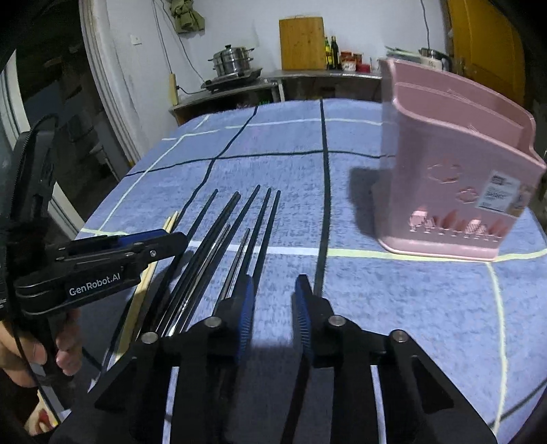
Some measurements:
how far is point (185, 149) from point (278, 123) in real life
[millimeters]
Around 191 mm
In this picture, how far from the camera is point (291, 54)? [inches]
Around 42.4 in
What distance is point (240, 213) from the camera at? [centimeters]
Around 21.2 cm
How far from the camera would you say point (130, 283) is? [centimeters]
Around 11.6 cm
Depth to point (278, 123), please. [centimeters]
Around 37.7 cm
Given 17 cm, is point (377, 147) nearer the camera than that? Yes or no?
No
